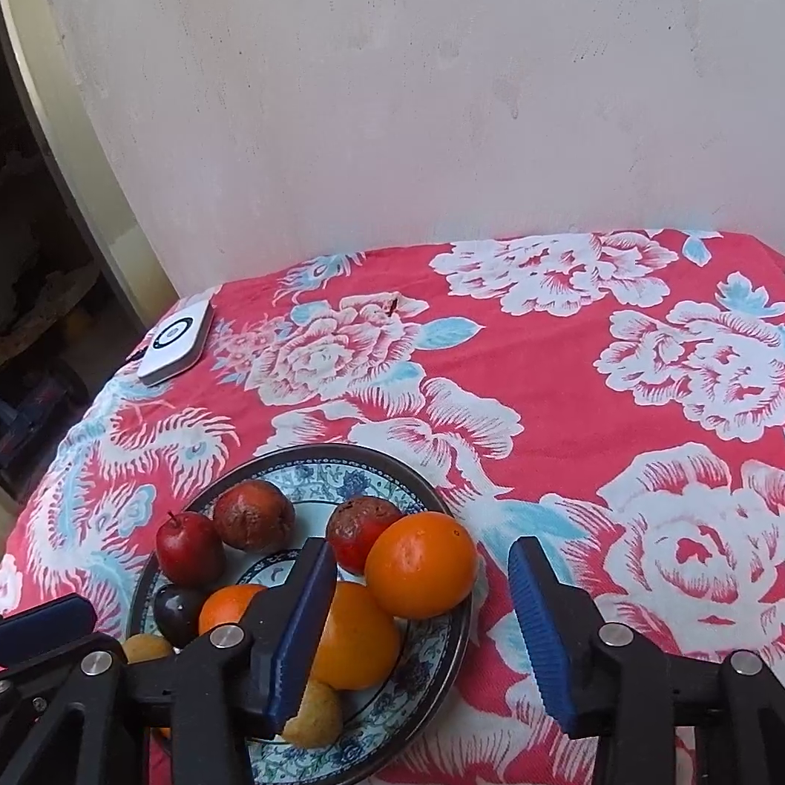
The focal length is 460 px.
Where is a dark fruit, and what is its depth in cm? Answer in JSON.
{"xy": [252, 516], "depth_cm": 16.3}
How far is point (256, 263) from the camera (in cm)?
39.0
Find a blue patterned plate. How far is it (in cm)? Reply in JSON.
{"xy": [318, 476], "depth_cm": 19.8}
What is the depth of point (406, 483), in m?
0.175
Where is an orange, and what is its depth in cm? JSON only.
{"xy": [421, 567], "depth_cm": 12.2}
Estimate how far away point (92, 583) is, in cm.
19.6
